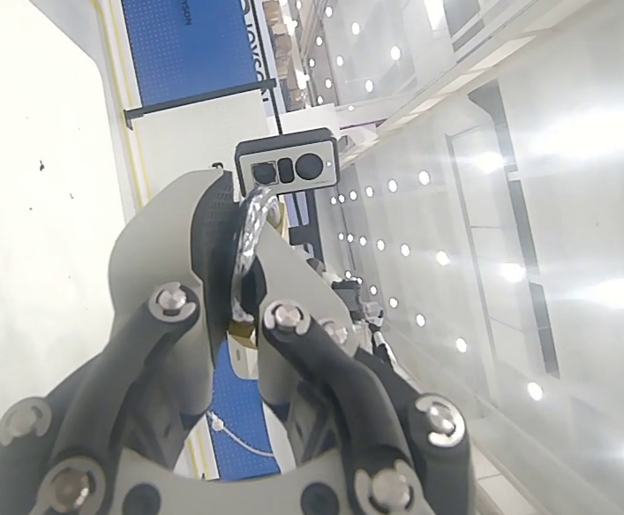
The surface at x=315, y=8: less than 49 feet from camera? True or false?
true
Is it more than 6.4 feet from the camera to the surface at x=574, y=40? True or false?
true
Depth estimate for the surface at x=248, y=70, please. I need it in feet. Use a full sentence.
The surface at x=248, y=70 has a depth from the camera of 10.1 feet.
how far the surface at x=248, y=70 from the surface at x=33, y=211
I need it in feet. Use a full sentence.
The actual distance between the surface at x=248, y=70 and the surface at x=33, y=211 is close to 10.0 feet.
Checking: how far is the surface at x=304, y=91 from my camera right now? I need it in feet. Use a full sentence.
The surface at x=304, y=91 has a depth from the camera of 21.6 feet.
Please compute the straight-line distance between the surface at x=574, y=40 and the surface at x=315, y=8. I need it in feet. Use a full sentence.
The estimated distance from the surface at x=315, y=8 to the surface at x=574, y=40 is 13.9 feet.
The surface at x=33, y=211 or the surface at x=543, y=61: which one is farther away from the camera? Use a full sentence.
From the camera's viewpoint, the farther of the surface at x=33, y=211 and the surface at x=543, y=61 is the surface at x=543, y=61.
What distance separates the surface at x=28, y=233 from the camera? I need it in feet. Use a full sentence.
The depth at the surface at x=28, y=233 is 1.2 feet.
